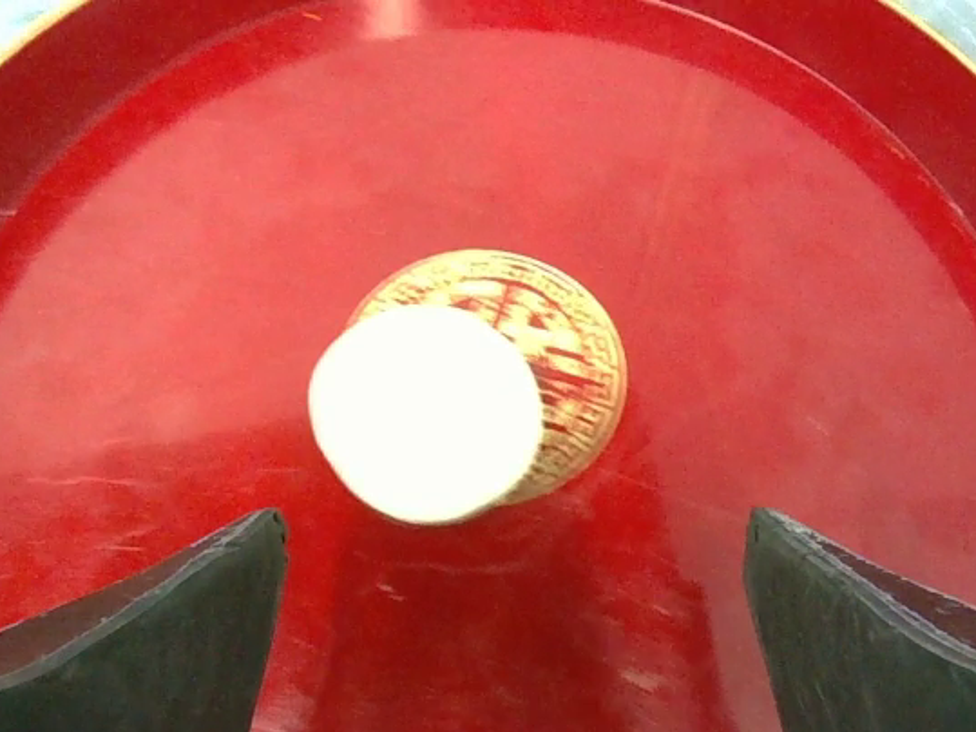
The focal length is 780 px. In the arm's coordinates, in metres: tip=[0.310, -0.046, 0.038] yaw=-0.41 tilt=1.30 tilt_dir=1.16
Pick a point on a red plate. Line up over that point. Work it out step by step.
Red plate: pixel (114, 249)
Spot straight below the gripper: (513, 568)
Error right in the image ≈ -0.108 m
Error up in the image ≈ 0.086 m
Image right, in the arm's axes = (cos(yaw), sin(yaw)) = (cos(-0.41), sin(-0.41)) = (0.917, -0.399)
Image up, in the arm's axes = (-sin(yaw), cos(yaw)) = (0.399, 0.917)
Move = error right · image right + error up · image up = -0.108 · (0.917, -0.399) + 0.086 · (0.399, 0.917) = (-0.065, 0.122) m
Target = tip + move = (0.310, -0.046) + (-0.065, 0.122) = (0.245, 0.076) m
Length of the move = √((-0.065)² + 0.122²) = 0.138 m
Already lined up (within 0.02 m)? 0.138 ≥ 0.02, so no
